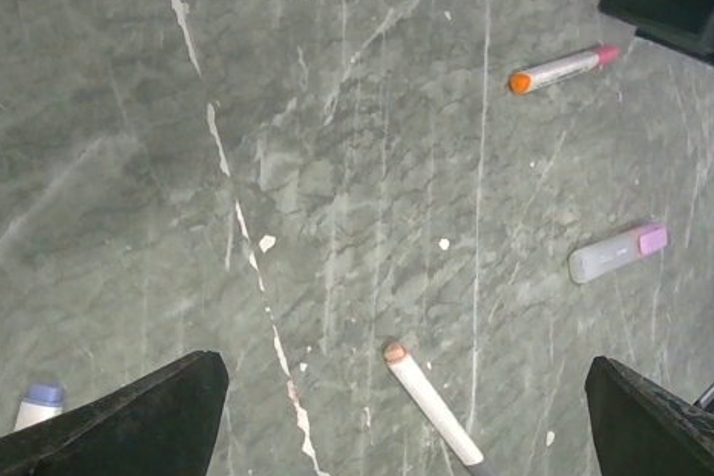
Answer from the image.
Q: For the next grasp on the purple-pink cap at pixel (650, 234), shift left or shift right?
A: right
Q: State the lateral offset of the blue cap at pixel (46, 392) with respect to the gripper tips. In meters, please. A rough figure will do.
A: left by 0.13
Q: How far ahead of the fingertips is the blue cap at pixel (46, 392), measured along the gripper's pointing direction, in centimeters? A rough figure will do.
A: 3
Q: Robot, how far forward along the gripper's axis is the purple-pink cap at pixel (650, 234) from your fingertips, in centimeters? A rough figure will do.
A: 27
